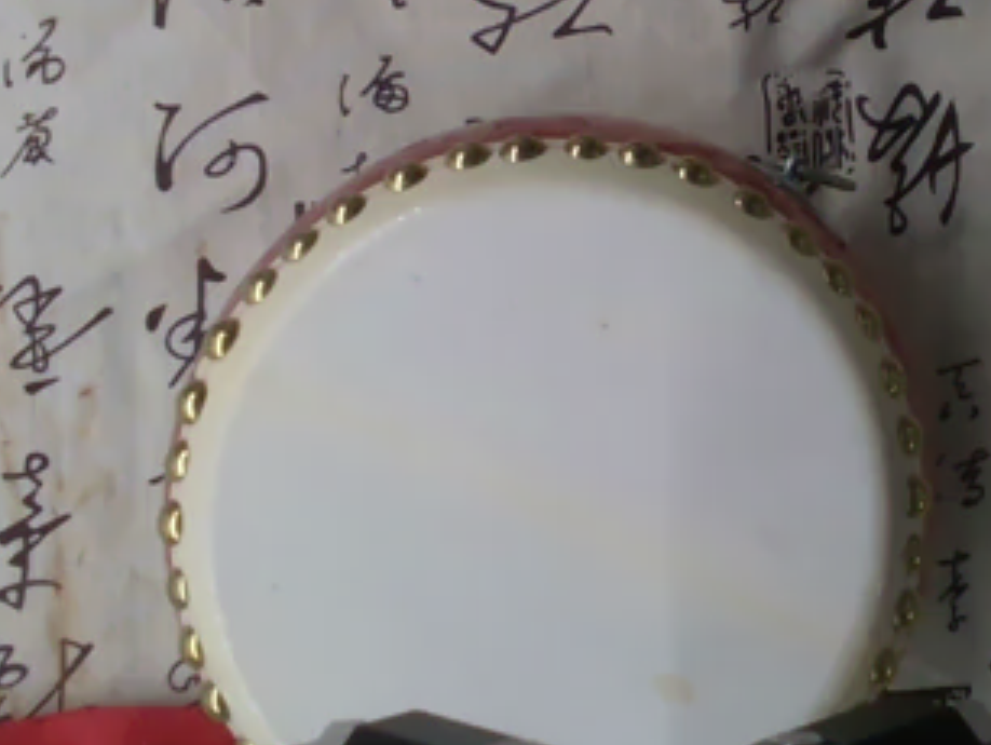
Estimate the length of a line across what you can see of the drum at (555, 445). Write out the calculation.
Physical size ≈ 15.6 cm
Opposite edges: (173, 445), (924, 445)
Apparent size = 924 − 173 = 751 px
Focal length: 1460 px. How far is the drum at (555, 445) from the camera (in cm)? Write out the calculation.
Depth = focal length × physical size / apparent size = 1460 × 15.6 / 751 = 30.3 cm
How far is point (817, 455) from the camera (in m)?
0.298
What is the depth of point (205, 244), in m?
0.405
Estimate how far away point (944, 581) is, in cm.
41.2
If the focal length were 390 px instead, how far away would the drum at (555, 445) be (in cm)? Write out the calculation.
Depth = focal length × physical size / apparent size = 390 × 15.6 / 751 = 8.1 cm
